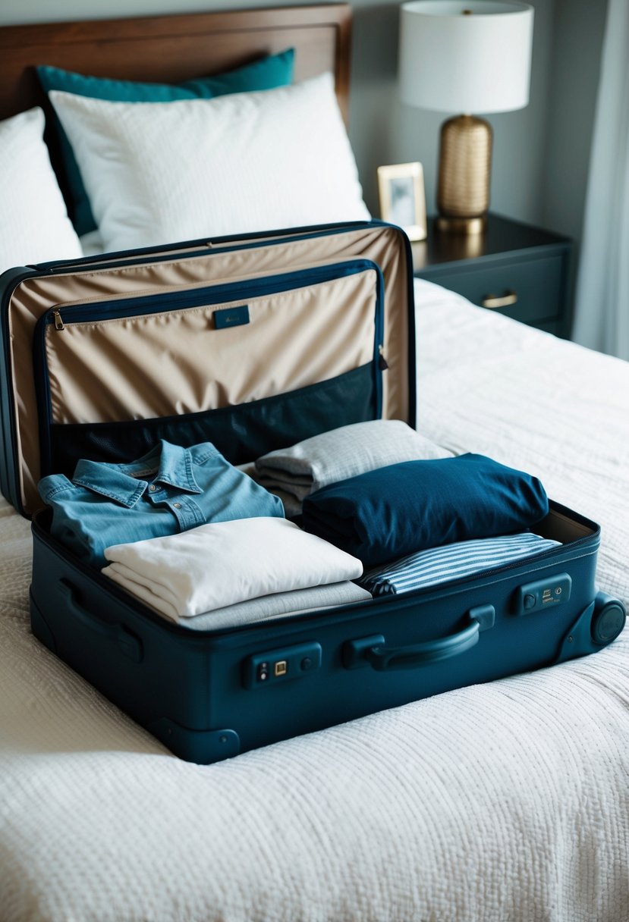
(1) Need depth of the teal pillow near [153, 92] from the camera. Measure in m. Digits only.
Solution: 3.55
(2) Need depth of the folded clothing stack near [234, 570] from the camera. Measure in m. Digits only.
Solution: 2.06
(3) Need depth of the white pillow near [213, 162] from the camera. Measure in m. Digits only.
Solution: 3.34
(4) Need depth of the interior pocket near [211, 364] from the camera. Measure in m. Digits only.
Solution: 2.59
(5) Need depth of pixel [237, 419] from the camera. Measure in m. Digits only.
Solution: 2.61
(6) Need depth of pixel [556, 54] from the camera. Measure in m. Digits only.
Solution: 4.50
